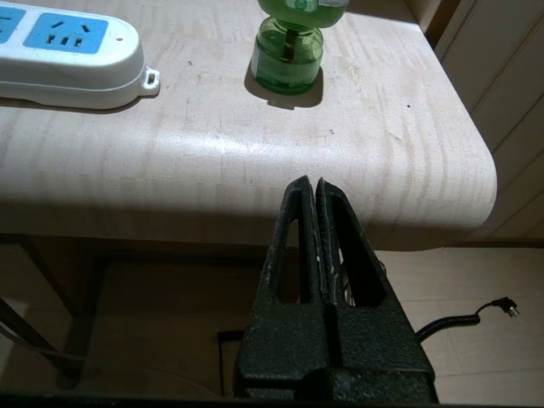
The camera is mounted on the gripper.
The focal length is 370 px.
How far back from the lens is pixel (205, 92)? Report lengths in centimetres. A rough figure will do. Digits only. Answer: 24
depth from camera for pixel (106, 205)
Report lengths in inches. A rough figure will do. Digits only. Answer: 8
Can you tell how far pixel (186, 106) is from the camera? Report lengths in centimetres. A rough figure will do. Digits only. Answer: 22
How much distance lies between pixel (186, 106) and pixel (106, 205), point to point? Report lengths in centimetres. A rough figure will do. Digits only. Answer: 8
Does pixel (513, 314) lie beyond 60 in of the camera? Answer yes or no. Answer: no
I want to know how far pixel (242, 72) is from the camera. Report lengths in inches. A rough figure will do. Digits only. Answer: 10
